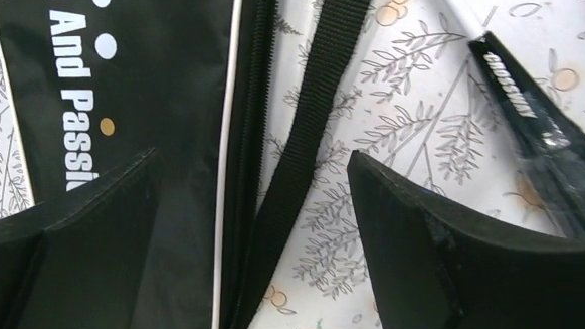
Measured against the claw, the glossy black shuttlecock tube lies right.
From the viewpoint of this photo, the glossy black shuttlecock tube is 0.143 m away.
